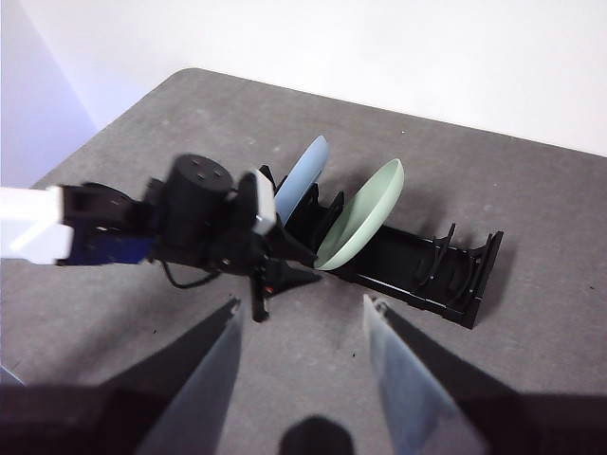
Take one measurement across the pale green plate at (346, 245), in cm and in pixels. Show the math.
True size ≈ 17.0 cm
Opposite edges: (319, 269), (403, 168)
Size in the image = √((403 - 319)² + (269 - 168)²) = 131 px
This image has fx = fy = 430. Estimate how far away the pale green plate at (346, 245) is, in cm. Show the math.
Depth = focal length · true size / size in the image = 430 · 17.0 / 131 = 55.8 cm
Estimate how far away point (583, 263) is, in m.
0.629
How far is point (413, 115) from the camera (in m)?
0.900
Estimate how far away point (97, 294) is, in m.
0.699
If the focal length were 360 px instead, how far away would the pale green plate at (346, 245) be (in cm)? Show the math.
Depth = focal length · true size / size in the image = 360 · 17.0 / 131 = 46.7 cm
